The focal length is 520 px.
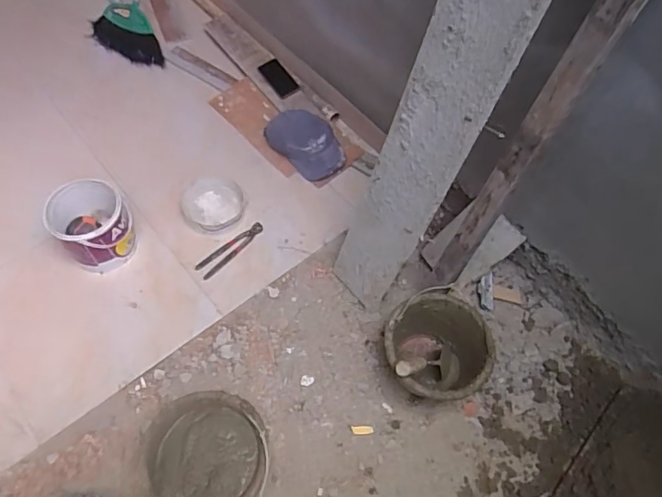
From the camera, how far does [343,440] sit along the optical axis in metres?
1.157

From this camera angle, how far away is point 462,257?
3.685ft

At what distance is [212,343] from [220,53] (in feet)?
3.180

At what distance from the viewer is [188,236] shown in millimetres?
1388

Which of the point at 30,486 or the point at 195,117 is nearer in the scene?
the point at 30,486

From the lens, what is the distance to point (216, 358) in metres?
1.257

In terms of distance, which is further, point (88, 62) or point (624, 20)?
point (88, 62)

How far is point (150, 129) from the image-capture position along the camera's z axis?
164.8 cm

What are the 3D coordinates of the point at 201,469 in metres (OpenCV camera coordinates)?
(-0.249, 0.424, 0.990)

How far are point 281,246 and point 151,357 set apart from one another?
1.405ft

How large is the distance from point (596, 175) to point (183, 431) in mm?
989

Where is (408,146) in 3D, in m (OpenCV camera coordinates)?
(0.150, -0.198, 1.002)

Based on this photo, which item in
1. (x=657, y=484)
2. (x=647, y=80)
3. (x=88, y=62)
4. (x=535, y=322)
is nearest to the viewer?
(x=647, y=80)

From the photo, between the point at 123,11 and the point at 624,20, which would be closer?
the point at 624,20

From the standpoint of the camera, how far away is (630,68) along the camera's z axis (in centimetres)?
85.0

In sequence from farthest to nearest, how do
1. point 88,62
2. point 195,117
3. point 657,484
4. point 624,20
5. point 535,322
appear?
point 88,62
point 195,117
point 535,322
point 657,484
point 624,20

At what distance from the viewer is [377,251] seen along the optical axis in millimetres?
1202

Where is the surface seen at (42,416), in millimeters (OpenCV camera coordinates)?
(-660, 383, 1180)

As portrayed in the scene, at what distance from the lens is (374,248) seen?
3.960ft

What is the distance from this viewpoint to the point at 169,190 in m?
1.478

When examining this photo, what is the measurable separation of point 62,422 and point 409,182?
3.083 feet

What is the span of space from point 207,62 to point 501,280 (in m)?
1.141

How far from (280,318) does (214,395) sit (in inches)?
11.82
